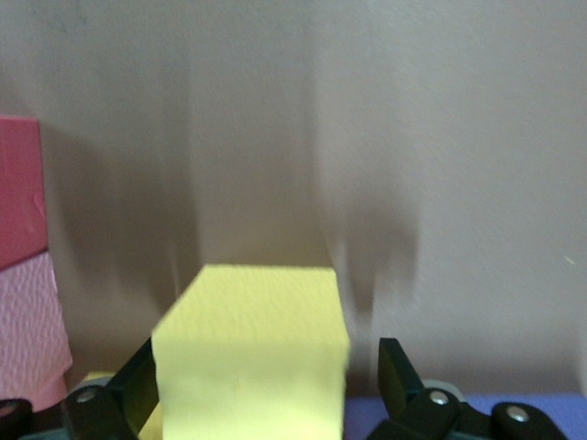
### The spot at [487, 92] or the yellow block @ [252, 354], farther from camera?
the spot at [487, 92]

### Based on this photo, what's the distance between the yellow block @ [252, 354] and the spot at [561, 277] in centimetres?
approximately 14.4 centimeters

### I want to know how far the spot at [53, 177] is from the spot at [295, 76]. (in centimetres)
approximately 11.6 centimeters

### What's the length of the vector from the spot at [487, 92] to the spot at [193, 82] in centimetres?
approximately 12.0 centimeters

### Estimate the camera's range to the spot at [85, 47]. (in centimetres)
approximately 14.5 centimeters

### Where along the depth axis is the spot at [193, 82], counting from the camera in centimetres?
approximately 14.6 centimeters

